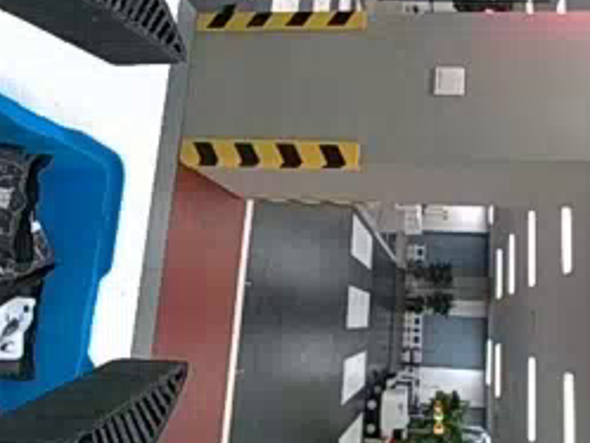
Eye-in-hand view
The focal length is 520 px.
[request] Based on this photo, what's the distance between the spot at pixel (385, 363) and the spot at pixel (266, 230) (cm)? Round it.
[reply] 830
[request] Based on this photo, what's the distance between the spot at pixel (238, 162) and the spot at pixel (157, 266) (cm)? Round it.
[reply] 55
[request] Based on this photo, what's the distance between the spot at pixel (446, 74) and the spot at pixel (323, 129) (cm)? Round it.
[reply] 57
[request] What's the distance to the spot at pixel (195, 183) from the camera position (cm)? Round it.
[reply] 269
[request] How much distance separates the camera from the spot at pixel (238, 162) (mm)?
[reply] 2314
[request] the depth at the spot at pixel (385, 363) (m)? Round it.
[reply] 11.12
